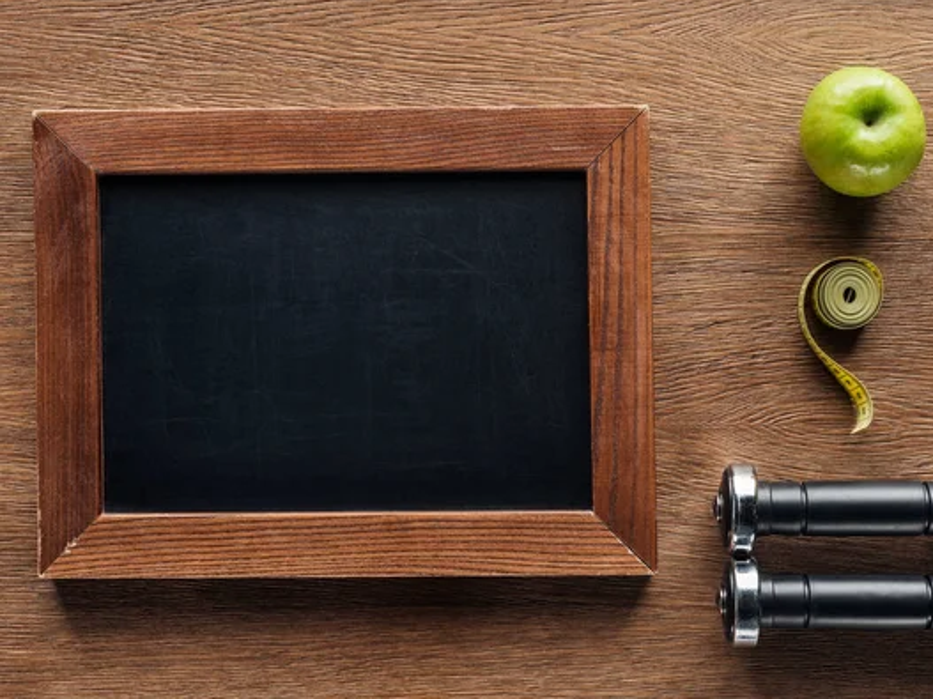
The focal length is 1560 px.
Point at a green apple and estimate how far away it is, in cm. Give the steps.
Pixel: (863, 131)
Endpoints: (847, 68), (877, 193)
Span in pixels = √((877 - 847)² + (193 - 68)²) = 129 px
Physical span ≈ 7.6 cm
Distance from the camera = focal length · physical span / span in pixels = 1560 · 7.6 / 129 = 91.9 cm
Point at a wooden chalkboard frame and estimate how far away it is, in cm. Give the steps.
Pixel: (342, 531)
Endpoints: (39, 335), (650, 356)
Span in pixels = √((650 - 39)² + (356 - 335)²) = 611 px
Physical span ≈ 37.1 cm
Distance from the camera = focal length · physical span / span in pixels = 1560 · 37.1 / 611 = 94.7 cm
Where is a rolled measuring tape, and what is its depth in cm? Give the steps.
Pixel: (843, 312)
Endpoints: (838, 257), (854, 432)
Span in pixels = √((854 - 838)² + (432 - 257)²) = 176 px
Physical span ≈ 10.8 cm
Distance from the camera = focal length · physical span / span in pixels = 1560 · 10.8 / 176 = 95.7 cm
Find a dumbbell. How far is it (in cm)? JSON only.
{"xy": [866, 602], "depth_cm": 92.0}
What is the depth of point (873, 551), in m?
0.97
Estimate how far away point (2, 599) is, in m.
0.97
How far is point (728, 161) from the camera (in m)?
0.97
